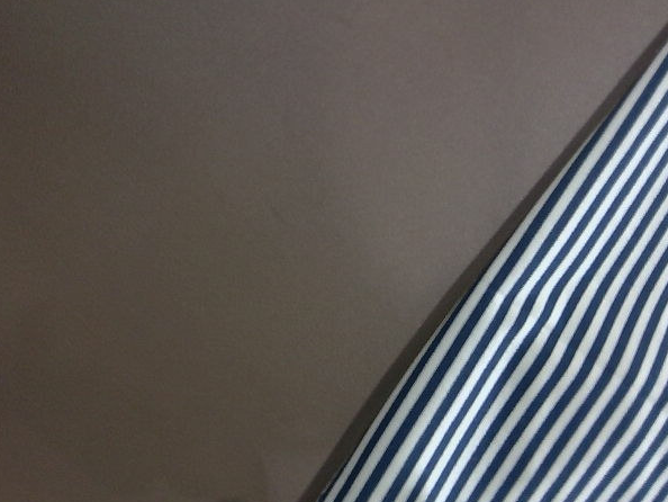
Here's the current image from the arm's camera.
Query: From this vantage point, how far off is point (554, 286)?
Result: 166 mm.
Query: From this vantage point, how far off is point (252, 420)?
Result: 159 mm.
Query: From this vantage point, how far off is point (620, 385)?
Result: 164 mm.
